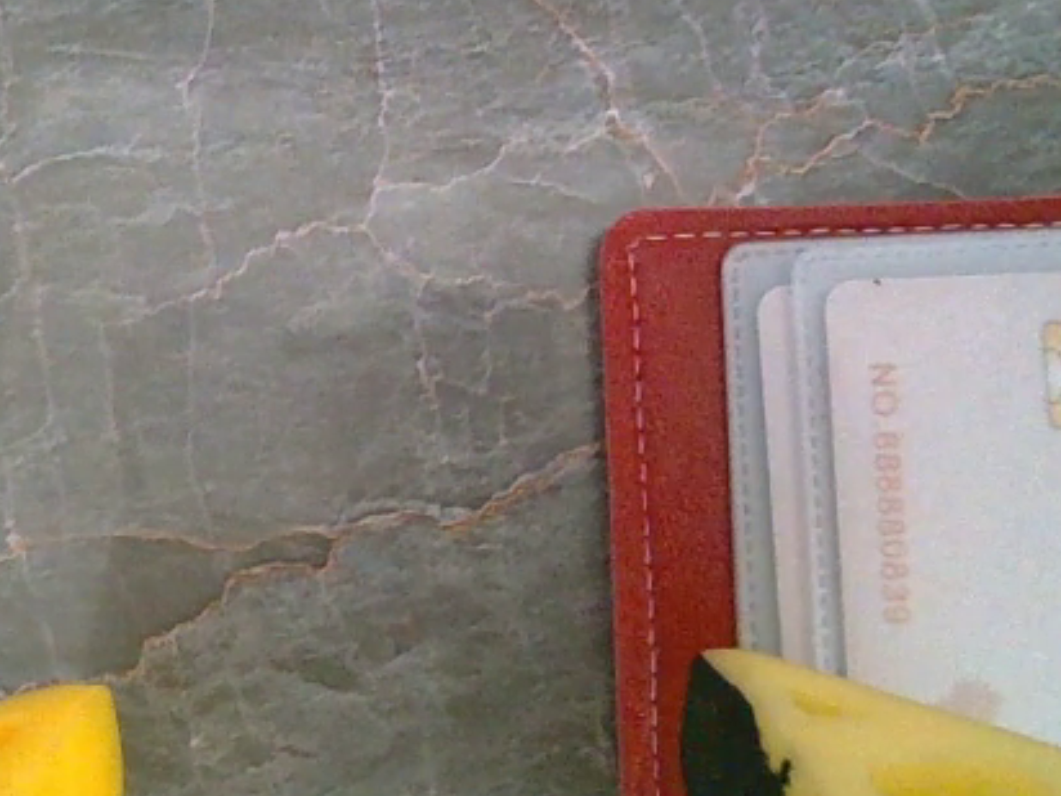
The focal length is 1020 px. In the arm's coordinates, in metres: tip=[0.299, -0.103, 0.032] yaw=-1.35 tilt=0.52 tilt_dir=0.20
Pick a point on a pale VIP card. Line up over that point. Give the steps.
Pale VIP card: at (1026, 431)
Spot straight below the gripper: (399, 647)
Offset right in the picture: about 0.070 m
Offset up in the picture: about 0.024 m
Picture right, in the arm's axes = (cos(yaw), sin(yaw)) = (cos(-1.35), sin(-1.35)) = (0.219, -0.976)
Picture up, in the arm's axes = (-sin(yaw), cos(yaw)) = (0.976, 0.219)
Move = offset right * picture right + offset up * picture up = 0.070 * (0.219, -0.976) + 0.024 * (0.976, 0.219) = (0.039, -0.063) m
Target = tip + move = (0.299, -0.103) + (0.039, -0.063) = (0.338, -0.166) m
Length of the move = sqrt(0.039^2 + (-0.063)^2) = 0.074 m
Lined up already (within 0.02 m)? 0.074 >= 0.02, so no
